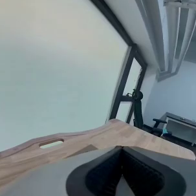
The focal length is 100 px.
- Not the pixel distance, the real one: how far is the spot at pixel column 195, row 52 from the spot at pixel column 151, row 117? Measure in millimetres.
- 2609 millimetres
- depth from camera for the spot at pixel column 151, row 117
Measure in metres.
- 2.81 metres
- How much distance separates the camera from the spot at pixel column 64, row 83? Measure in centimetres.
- 83 centimetres
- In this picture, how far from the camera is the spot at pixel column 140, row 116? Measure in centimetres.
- 137 centimetres
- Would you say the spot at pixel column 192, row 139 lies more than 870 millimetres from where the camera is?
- Yes
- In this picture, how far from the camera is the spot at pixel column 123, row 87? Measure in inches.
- 58 inches
